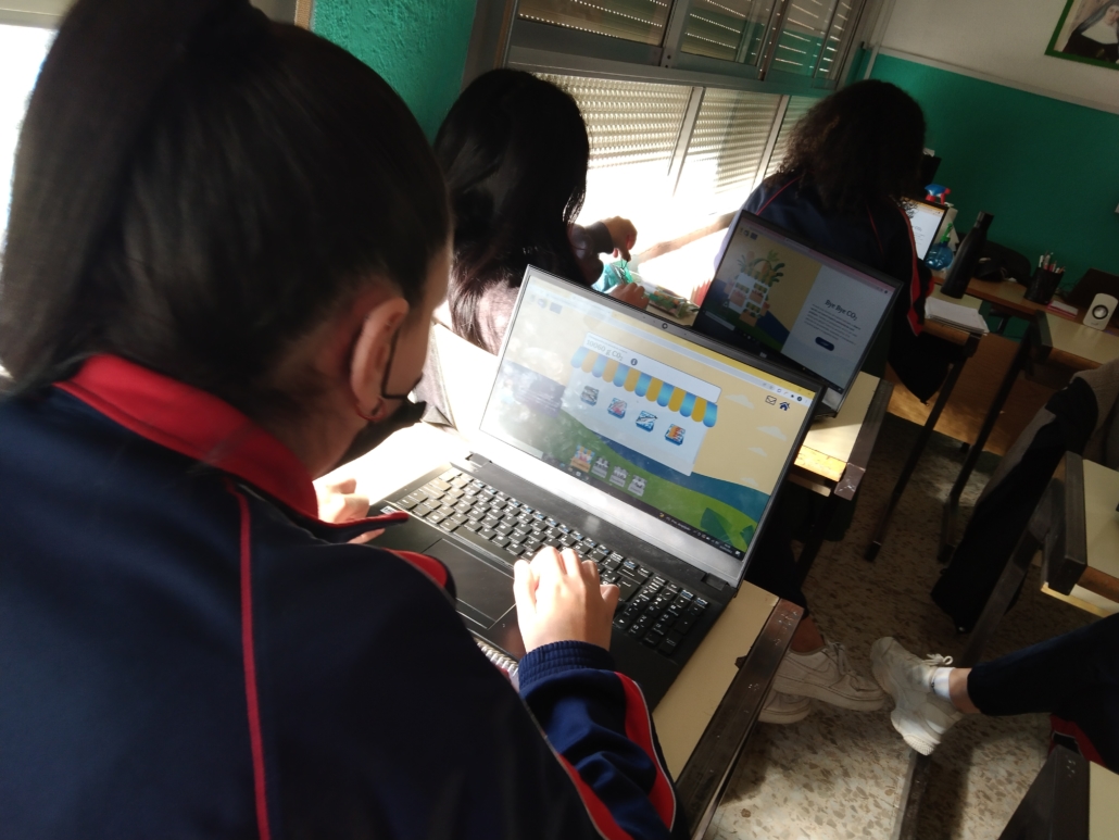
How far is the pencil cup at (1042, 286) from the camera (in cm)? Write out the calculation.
Endpoints: (1024, 296), (1064, 269)
Real span ≈ 21.7 cm
Apparent span = √((1064 − 1024)² + (296 − 269)²) = 48 px
Focal length ≈ 770 px
Depth = focal length × real span / apparent span = 770 × 21.7 / 48 = 348.1 cm
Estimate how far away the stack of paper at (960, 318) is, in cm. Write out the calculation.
Endpoints: (924, 307), (987, 326)
Real span ≈ 22.7 cm
Apparent span = √((987 − 924)² + (326 − 307)²) = 66 px
Depth = focal length × real span / apparent span = 770 × 22.7 / 66 = 264.8 cm
